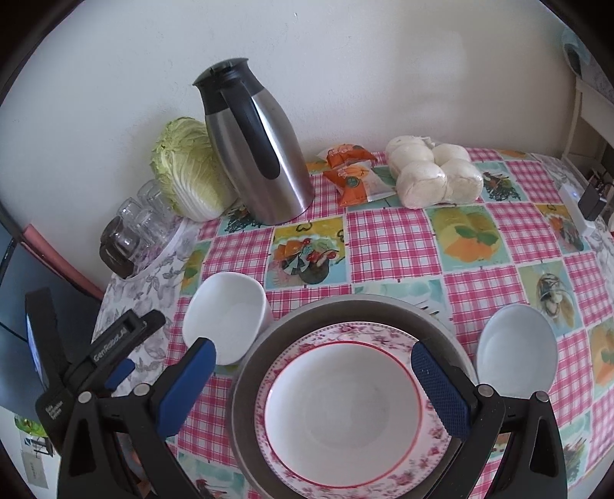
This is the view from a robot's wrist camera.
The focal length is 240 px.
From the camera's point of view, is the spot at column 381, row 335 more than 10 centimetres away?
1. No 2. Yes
2
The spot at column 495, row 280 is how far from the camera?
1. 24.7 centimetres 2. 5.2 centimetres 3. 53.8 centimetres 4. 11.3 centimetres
1
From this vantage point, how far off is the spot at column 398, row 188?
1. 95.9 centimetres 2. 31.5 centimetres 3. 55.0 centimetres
2
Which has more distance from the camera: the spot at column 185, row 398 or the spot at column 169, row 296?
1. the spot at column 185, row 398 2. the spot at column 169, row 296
2
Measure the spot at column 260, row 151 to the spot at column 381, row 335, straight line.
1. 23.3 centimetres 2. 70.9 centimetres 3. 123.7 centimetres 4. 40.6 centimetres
1
